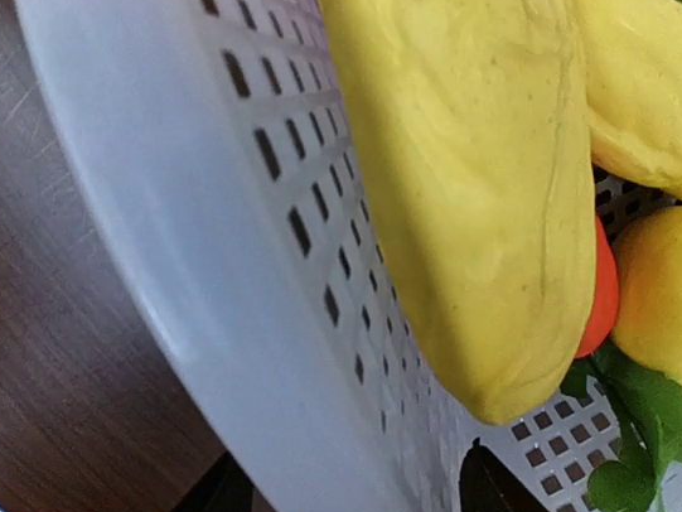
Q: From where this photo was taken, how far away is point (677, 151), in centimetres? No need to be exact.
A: Point (677, 151) sits about 9 centimetres away.
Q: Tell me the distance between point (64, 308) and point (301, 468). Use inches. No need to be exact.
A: Estimated: 6 inches.
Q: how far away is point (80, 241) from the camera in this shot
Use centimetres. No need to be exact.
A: Looks like 14 centimetres.
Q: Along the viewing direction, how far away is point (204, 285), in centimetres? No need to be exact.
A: 4 centimetres, roughly.
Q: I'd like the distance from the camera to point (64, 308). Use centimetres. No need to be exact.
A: Roughly 15 centimetres from the viewpoint.
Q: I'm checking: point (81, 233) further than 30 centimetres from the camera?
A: No.
